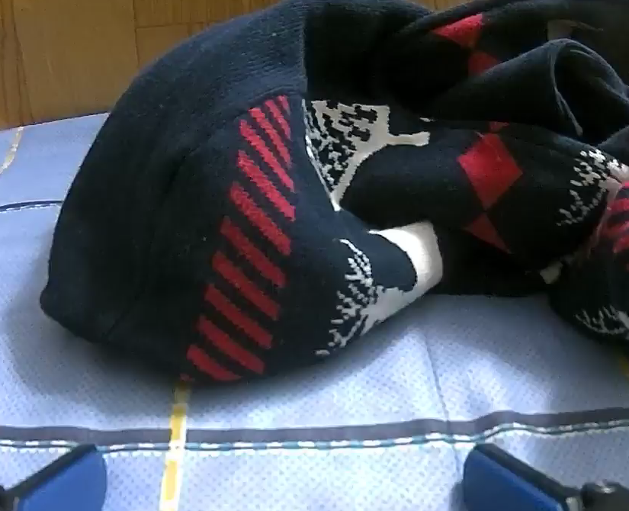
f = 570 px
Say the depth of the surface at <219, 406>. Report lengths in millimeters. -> approximately 161 millimeters
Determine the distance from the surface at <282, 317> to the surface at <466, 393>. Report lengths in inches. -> approximately 2.4 inches
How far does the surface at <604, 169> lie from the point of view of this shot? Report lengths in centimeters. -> approximately 16.4 centimeters
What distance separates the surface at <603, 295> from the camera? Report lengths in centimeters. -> approximately 16.2 centimeters
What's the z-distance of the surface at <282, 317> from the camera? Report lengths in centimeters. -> approximately 16.6 centimeters
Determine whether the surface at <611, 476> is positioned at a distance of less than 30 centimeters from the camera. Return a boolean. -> true
